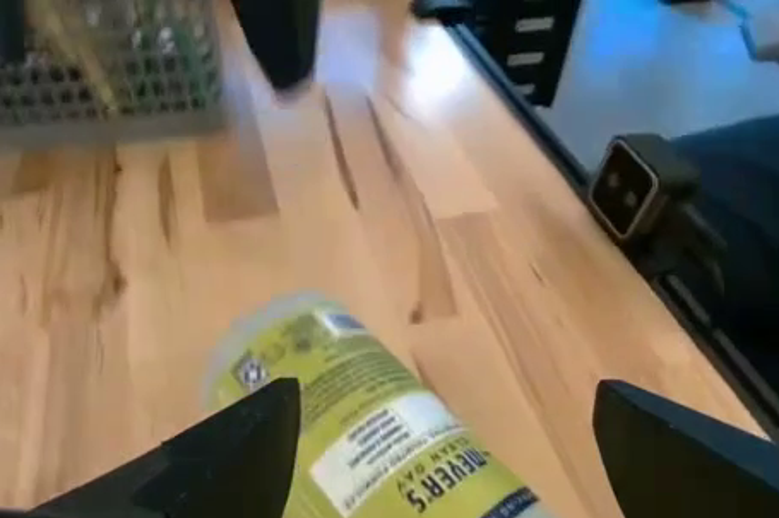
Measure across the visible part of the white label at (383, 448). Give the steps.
Actual size: about 1.9 cm
Endpoints: (362, 421), (398, 467)
Apparent size = sqrt((398 - 362)^2 + (467 - 421)^2) = 58 px
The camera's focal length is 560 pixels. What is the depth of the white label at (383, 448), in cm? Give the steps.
Depth = focal length * actual size / apparent size = 560 * 1.9 / 58 = 18.3 cm
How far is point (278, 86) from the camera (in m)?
0.144
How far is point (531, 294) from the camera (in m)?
0.312
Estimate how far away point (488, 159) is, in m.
0.391
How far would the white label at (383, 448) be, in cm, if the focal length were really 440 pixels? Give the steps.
Depth = focal length * actual size / apparent size = 440 * 1.9 / 58 = 14.4 cm
